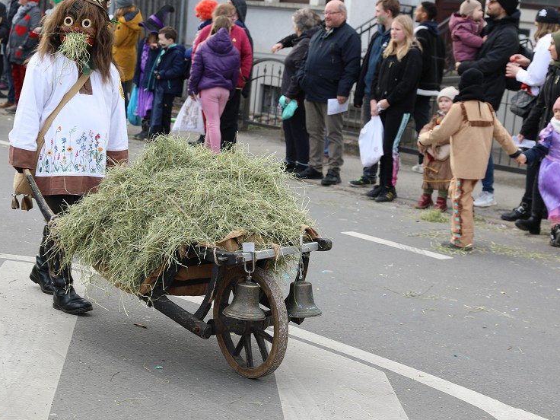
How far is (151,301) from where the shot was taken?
16.1 feet

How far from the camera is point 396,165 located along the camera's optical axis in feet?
35.9

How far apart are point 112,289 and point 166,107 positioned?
7376mm

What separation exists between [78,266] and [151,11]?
16.1 m

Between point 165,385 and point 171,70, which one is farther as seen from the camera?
point 171,70

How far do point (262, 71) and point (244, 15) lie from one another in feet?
15.9

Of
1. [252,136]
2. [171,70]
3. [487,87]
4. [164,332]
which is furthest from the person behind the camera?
[252,136]

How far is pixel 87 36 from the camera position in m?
5.39

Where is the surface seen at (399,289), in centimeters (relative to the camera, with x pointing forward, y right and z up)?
(694, 89, -59)

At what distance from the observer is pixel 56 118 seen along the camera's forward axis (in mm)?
5461

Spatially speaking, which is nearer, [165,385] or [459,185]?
[165,385]

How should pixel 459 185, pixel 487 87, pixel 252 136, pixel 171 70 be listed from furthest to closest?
pixel 252 136, pixel 171 70, pixel 487 87, pixel 459 185

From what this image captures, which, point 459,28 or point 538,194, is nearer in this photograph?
point 538,194

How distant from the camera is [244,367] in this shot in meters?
4.83

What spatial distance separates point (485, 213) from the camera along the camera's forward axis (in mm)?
10392

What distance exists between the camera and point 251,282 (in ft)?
15.3

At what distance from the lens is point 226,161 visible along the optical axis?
5.09 metres

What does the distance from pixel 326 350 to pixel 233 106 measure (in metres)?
7.32

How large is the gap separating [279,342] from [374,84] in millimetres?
6810

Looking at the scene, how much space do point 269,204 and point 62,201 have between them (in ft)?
4.93

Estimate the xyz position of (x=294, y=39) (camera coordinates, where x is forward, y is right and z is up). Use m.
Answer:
(12.51, 0.19, 2.32)

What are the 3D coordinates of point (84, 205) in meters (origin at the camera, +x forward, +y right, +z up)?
(5.06, -1.08, 0.02)

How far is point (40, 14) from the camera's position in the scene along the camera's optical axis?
48.9 feet
